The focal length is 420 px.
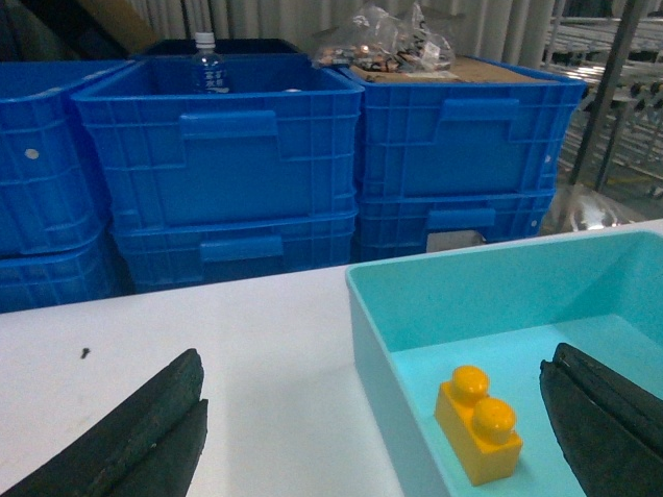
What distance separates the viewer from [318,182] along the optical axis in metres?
0.542

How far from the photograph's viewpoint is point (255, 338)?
432 millimetres

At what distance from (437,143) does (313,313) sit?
297 mm

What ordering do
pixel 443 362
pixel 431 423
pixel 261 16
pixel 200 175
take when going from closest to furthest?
pixel 431 423 → pixel 443 362 → pixel 200 175 → pixel 261 16

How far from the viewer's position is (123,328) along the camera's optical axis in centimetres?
44.6

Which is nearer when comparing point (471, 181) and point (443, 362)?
point (443, 362)

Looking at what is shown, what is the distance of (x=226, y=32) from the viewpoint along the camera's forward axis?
1.830 m

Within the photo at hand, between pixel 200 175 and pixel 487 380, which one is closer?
pixel 487 380

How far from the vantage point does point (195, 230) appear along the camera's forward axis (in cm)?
53.1

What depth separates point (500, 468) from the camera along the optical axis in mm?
274

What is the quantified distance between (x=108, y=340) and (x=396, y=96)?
43.7cm

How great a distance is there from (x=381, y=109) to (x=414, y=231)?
0.626 feet

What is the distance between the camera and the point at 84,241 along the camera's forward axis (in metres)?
0.480

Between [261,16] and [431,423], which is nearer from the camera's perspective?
[431,423]

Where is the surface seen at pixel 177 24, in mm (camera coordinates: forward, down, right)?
(1756, -919, -629)

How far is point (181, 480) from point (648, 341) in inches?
18.47

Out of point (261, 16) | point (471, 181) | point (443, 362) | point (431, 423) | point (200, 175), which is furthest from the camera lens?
point (261, 16)

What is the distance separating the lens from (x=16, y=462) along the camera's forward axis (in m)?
0.317

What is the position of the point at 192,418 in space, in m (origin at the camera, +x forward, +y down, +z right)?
(0.093, 0.038, -0.031)

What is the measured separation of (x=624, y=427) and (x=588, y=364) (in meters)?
0.014

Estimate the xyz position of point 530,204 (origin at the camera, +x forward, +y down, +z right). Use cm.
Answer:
(64.9, -6.8, 30.9)

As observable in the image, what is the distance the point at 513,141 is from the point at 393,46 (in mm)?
289

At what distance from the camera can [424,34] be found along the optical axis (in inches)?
29.52
